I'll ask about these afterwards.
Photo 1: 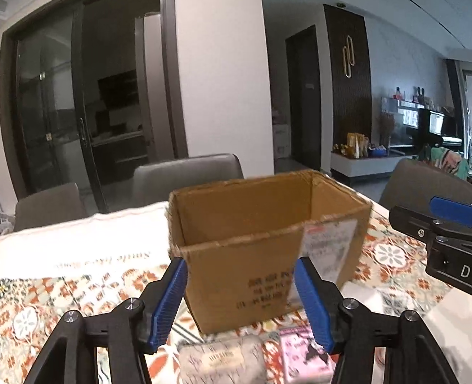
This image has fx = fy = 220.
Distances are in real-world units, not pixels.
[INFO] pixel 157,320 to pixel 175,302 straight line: 20 mm
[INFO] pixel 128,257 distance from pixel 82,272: 116 mm
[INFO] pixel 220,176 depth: 703 mm
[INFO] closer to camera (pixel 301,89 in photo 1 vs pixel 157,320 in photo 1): Pixel 157,320 in photo 1
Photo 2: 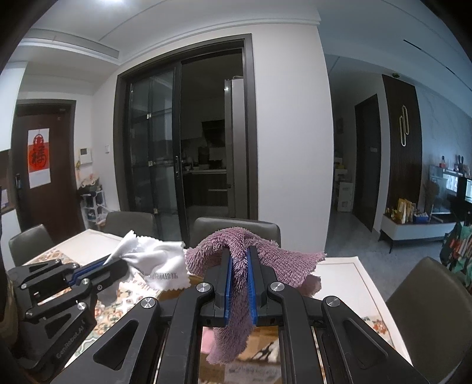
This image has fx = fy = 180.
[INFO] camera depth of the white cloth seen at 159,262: 153 mm
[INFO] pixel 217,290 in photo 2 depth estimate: 79 mm
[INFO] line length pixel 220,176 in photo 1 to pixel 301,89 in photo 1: 2886 mm
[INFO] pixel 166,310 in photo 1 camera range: 74 mm
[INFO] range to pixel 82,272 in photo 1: 366 mm
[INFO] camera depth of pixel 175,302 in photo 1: 85 mm
